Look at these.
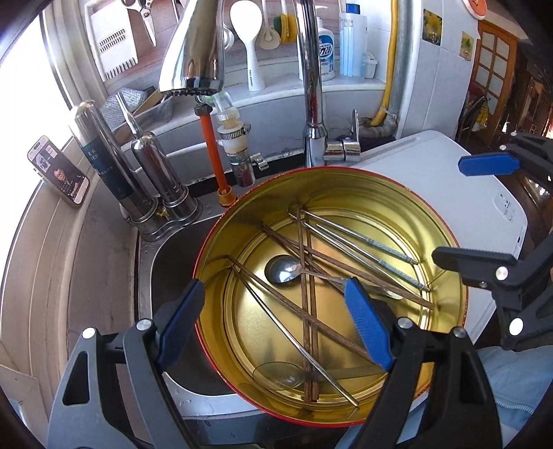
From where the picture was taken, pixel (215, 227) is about 21.1cm away.
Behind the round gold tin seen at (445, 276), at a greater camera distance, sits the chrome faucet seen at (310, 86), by 7.8cm.
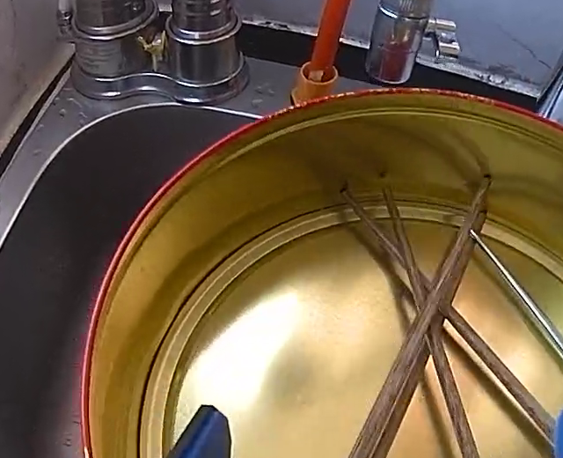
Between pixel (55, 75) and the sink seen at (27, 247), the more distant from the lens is pixel (55, 75).
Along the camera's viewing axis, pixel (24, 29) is 36.8cm out.
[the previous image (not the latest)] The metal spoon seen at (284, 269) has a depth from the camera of 25.6cm.
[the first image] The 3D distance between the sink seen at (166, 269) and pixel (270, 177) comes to 27.4cm.
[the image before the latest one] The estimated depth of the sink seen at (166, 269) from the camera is 33.1cm.
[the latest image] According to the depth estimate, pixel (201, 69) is 38.1cm from the camera.
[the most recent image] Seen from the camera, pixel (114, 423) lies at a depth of 18.5cm.
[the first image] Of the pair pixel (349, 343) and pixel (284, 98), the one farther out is pixel (284, 98).
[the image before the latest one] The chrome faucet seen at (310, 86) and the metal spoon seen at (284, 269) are 26.0cm apart.
